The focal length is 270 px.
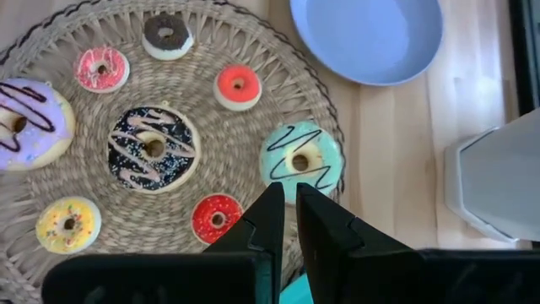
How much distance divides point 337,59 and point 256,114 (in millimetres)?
122

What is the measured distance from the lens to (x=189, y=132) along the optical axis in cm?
25.2

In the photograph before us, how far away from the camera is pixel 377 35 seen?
348 mm

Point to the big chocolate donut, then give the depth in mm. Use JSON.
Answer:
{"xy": [153, 149], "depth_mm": 254}

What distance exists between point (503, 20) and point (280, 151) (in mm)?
399

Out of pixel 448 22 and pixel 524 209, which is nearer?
pixel 524 209

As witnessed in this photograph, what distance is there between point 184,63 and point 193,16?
6.1 cm

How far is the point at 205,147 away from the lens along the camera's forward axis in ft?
0.93

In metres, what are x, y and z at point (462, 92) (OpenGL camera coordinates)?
(0.256, 0.076, -0.357)

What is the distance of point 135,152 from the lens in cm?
24.2

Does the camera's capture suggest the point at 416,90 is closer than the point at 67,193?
No

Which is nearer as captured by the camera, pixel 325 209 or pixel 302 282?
pixel 325 209

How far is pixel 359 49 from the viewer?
0.34 metres

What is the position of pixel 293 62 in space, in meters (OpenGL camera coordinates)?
(0.029, 0.102, -0.318)

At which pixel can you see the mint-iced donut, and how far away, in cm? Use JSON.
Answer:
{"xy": [301, 163], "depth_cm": 28.7}

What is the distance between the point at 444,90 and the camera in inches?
13.88

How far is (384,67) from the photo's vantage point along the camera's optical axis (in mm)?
335

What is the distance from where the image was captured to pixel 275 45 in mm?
319

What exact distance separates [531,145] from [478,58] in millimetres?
196
